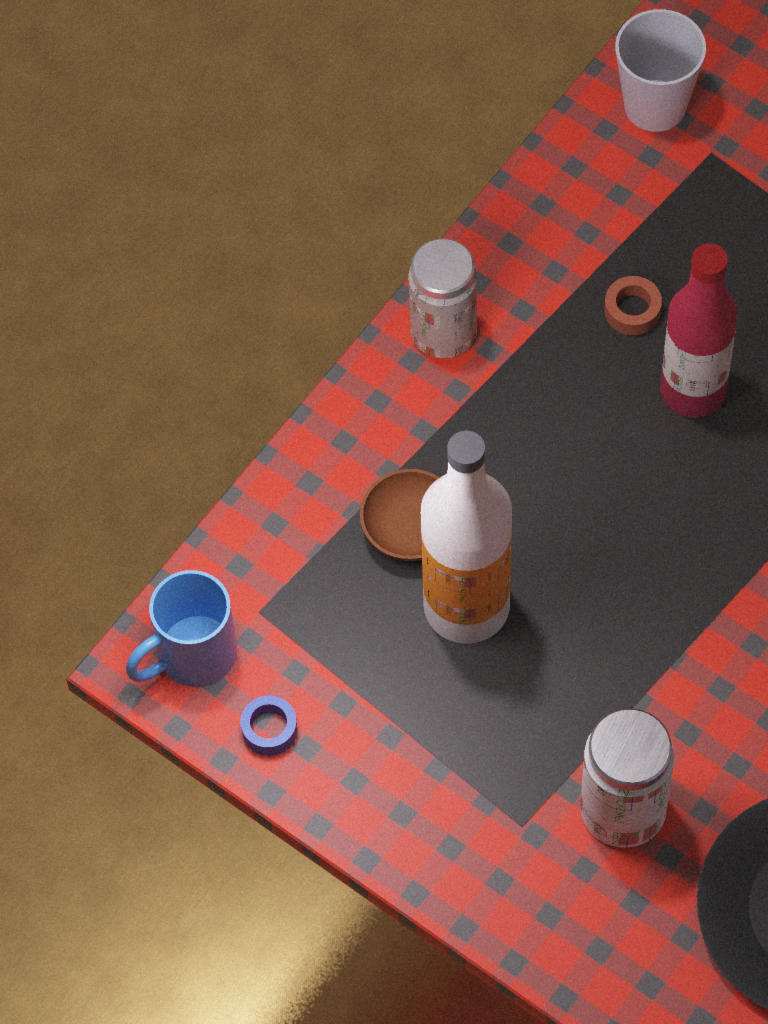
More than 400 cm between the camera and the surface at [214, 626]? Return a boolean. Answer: false
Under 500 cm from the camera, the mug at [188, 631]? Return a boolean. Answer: true
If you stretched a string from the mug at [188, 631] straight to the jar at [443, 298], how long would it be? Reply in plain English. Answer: Around 37 cm, point to point.
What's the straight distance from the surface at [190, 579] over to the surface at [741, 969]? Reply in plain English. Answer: Looks like 57 cm.
